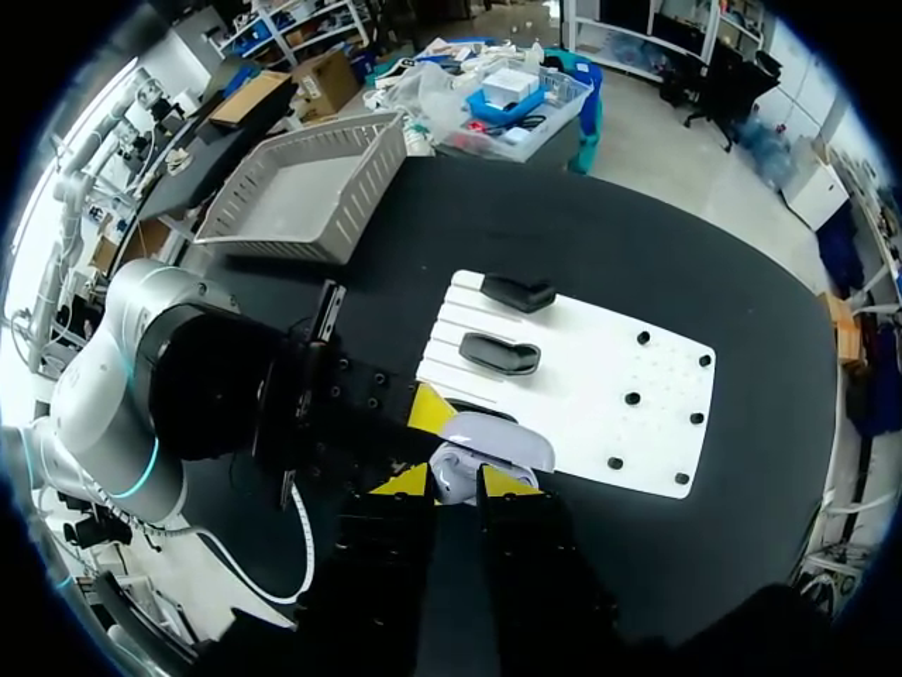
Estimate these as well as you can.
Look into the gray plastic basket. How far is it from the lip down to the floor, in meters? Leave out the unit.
0.079
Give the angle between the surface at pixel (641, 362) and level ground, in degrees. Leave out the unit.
0
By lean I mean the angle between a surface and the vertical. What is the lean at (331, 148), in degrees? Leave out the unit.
7
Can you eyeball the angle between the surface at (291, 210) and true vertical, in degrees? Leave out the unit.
90
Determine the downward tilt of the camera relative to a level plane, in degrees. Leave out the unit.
70
